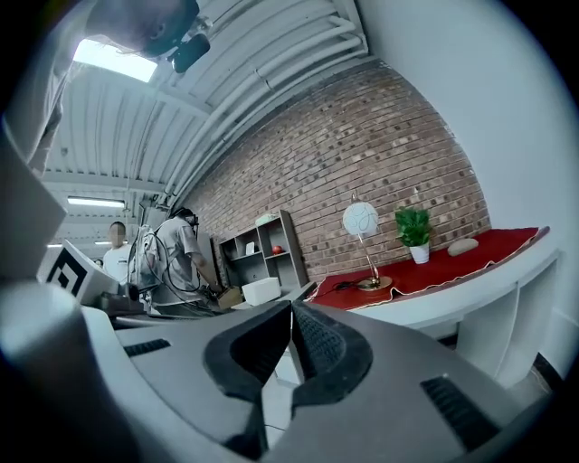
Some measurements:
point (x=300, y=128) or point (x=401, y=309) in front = Point (x=401, y=309).
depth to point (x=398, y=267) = 643 millimeters.
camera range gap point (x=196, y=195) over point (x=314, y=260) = 1039 millimeters.
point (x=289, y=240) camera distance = 1010 millimeters.
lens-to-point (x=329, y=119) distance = 952 millimeters.
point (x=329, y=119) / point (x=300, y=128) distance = 276 millimeters.
